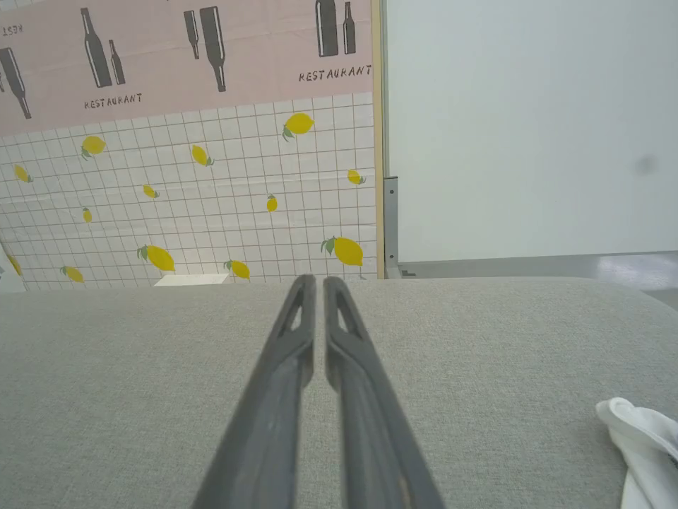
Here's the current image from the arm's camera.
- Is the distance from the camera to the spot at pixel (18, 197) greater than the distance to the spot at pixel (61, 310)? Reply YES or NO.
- YES.
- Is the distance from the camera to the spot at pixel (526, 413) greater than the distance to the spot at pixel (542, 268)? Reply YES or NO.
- NO.
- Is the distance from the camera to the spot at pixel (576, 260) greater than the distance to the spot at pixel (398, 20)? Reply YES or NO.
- YES.
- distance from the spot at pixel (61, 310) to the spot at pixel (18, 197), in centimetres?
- ~85.9 centimeters
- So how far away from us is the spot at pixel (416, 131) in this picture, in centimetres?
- The camera is 104.0 centimeters from the spot at pixel (416, 131).
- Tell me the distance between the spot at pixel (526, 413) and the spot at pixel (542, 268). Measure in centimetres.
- Roughly 104.8 centimeters.
